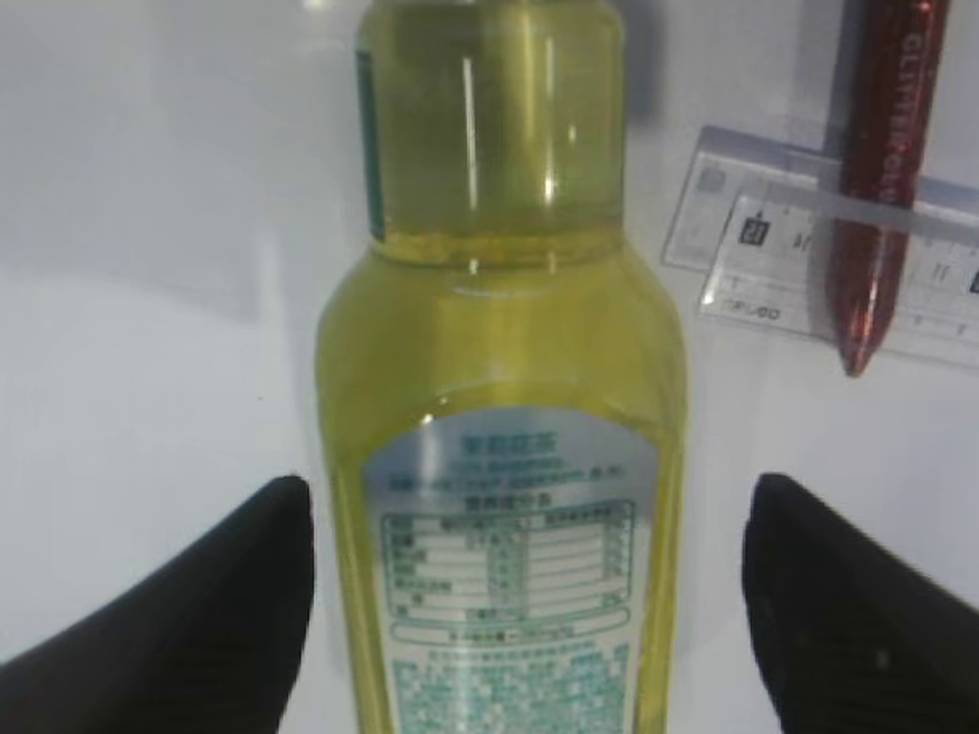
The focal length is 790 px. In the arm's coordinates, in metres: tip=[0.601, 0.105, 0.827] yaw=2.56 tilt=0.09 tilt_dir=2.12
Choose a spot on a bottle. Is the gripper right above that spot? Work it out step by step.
Bottle: pixel (499, 362)
Spot straight below the gripper: (531, 530)
Error right in the image ≈ -0.005 m
Error up in the image ≈ 0.027 m
Image right, in the arm's axes = (cos(yaw), sin(yaw)) = (cos(2.56), sin(2.56)) = (-0.836, 0.549)
Image up, in the arm's axes = (-sin(yaw), cos(yaw)) = (-0.549, -0.836)
Move = error right × image right + error up × image up = -0.005 × (-0.836, 0.549) + 0.027 × (-0.549, -0.836) = (-0.011, -0.025) m
Goal = tip + move = (0.601, 0.105) + (-0.011, -0.025) = (0.590, 0.080) m
Distance to move = √((-0.011)² + (-0.025)²) = 0.027 m
Lined up (within 0.02 m)? 0.027 ≥ 0.02, so no
